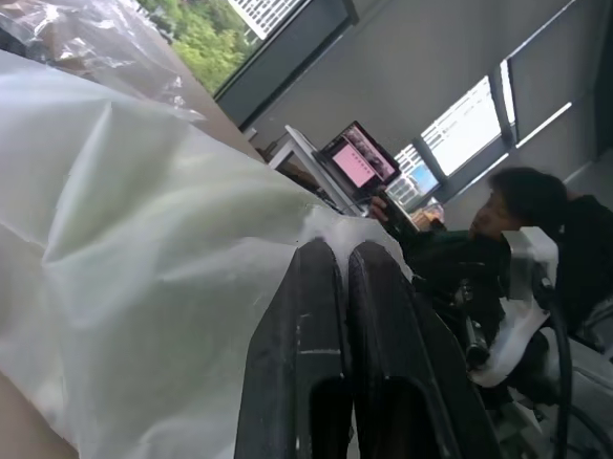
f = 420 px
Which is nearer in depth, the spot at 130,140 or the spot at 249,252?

The spot at 249,252

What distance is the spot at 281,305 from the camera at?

~7.3 cm

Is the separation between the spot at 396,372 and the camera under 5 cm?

No

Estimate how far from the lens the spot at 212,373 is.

~10.3 cm

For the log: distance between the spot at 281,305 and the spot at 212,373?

~4.3 cm

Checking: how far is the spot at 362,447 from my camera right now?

~6.4 cm

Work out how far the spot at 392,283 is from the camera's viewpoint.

~7.5 cm

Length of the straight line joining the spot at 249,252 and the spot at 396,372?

~6.1 cm

